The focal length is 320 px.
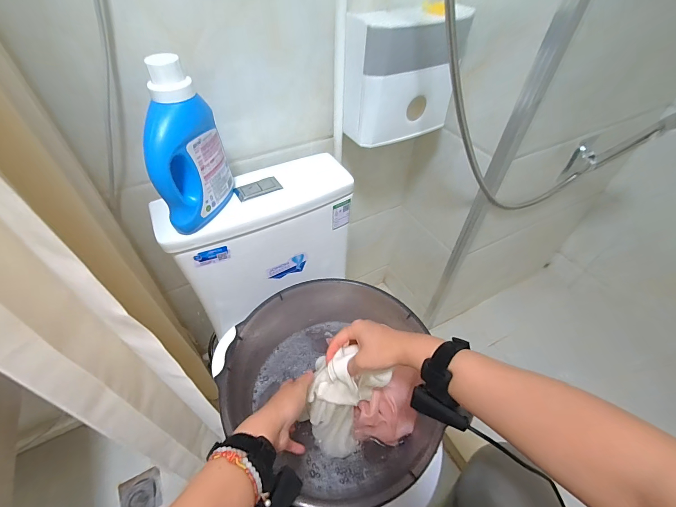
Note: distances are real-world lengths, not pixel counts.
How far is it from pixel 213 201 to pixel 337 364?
32.4cm

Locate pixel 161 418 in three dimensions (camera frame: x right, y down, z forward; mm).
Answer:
(-273, 255, 483)

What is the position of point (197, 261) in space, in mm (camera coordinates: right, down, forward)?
(-245, 13, 548)

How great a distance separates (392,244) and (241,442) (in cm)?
94.3

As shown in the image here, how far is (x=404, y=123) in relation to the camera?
2.192 feet

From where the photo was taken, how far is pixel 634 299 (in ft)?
3.707

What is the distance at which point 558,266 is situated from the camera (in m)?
1.347

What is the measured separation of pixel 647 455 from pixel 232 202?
570 millimetres

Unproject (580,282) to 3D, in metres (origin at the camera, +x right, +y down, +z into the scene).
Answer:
(0.977, 0.118, 1.304)

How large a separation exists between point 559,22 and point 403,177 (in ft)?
1.658

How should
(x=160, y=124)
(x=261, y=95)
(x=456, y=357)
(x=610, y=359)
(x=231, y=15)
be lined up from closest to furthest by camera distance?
(x=456, y=357)
(x=160, y=124)
(x=231, y=15)
(x=261, y=95)
(x=610, y=359)

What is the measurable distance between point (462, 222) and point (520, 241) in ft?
2.318

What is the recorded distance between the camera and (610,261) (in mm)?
1284

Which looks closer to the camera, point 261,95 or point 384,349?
point 384,349

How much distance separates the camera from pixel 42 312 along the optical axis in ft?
0.910

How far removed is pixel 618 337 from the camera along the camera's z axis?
1201mm

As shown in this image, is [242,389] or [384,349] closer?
[384,349]

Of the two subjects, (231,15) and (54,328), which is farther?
(231,15)

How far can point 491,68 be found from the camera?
681 millimetres

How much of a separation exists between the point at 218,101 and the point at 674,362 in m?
1.525

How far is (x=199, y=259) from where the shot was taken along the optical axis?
0.547 m

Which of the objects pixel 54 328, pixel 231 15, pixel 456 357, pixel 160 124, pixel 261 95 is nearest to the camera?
pixel 54 328

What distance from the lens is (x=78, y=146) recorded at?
49.7 cm
